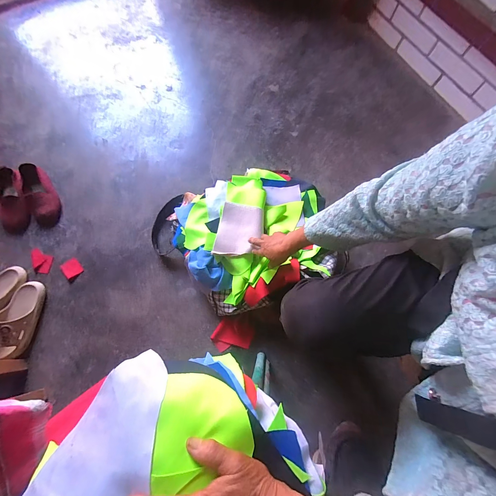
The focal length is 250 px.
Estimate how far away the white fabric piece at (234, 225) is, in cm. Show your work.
Endpoints: (246, 205), (233, 256)
Real size ≈ 15.3 cm
Size in pixels = sqrt((246 - 233)^2 + (256 - 205)^2) = 53 px
Distance from the camera = focal length * real size / size in pixels = 250 * 15.3 / 53 = 72.2 cm
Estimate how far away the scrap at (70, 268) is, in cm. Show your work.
Endpoints: (63, 275), (80, 263)
Real size ≈ 6.3 cm
Size in pixels = sqrt((80 - 63)^2 + (275 - 263)^2) = 21 px
Distance from the camera = focal length * real size / size in pixels = 250 * 6.3 / 21 = 75.0 cm
